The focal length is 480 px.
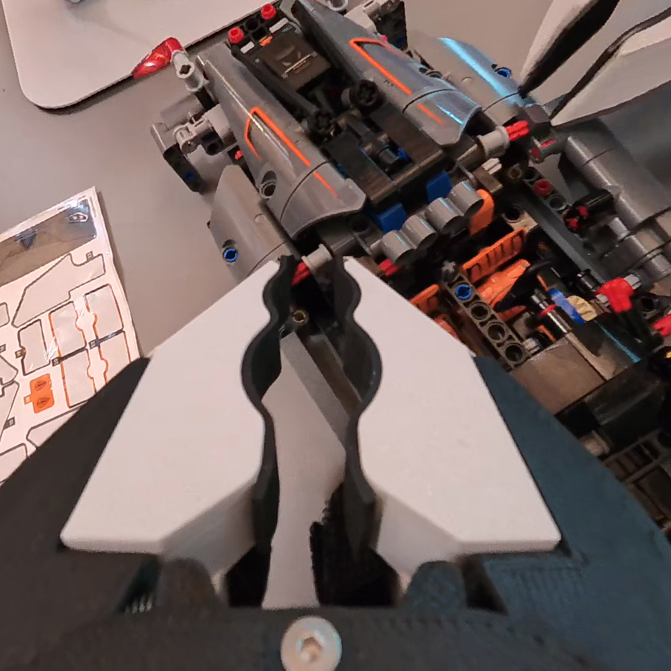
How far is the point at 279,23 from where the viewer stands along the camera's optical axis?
0.589 feet

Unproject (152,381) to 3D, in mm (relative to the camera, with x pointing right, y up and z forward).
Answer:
(-34, -8, 87)

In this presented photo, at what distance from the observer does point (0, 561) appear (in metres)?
0.060

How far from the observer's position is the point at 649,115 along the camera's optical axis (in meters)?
0.196

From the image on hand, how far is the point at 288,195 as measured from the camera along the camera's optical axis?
5.76 inches

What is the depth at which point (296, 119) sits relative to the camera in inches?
6.22

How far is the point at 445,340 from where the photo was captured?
3.95 inches

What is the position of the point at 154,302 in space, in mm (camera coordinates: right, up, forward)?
(-82, 16, 211)

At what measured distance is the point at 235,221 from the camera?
16.0 centimetres

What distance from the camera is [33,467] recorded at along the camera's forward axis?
7.2cm

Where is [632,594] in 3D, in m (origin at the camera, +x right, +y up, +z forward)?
(0.035, -0.030, 0.061)

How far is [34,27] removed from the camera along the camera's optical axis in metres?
0.267
